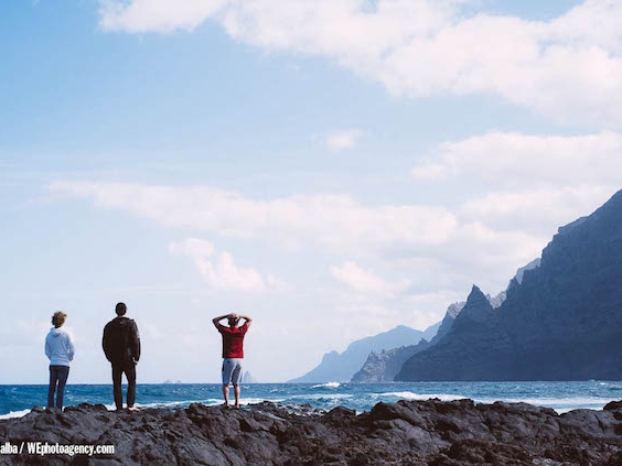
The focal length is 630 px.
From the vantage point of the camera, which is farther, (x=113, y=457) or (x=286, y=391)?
(x=286, y=391)

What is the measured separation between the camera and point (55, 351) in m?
11.2

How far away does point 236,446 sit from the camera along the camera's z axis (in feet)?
34.4

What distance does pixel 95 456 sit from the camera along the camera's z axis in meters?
8.71

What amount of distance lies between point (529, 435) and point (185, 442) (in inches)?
340

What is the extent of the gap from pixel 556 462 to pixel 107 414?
8.23 meters

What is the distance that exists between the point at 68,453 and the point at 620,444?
1205cm

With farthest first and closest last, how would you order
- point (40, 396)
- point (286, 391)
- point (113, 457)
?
1. point (286, 391)
2. point (40, 396)
3. point (113, 457)

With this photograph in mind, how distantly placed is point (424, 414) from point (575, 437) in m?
3.77

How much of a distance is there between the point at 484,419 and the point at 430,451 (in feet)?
8.82

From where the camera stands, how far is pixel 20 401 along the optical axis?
157ft

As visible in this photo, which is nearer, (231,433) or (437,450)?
(231,433)

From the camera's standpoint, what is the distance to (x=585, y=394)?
57.5 meters

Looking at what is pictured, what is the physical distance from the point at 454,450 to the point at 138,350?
6059 millimetres

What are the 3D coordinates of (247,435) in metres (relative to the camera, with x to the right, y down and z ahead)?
(-1.11, 3.55, 10.97)

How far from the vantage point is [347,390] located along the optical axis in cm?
7847

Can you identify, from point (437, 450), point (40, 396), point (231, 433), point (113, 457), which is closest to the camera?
point (113, 457)

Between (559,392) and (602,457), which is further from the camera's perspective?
(559,392)

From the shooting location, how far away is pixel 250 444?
1077cm

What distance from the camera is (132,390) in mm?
11660

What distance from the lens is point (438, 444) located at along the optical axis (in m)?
13.3

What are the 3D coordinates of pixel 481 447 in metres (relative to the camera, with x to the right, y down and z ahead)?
(3.14, 3.97, 11.70)

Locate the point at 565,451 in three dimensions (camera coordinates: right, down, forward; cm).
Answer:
(507, 436, 1270)
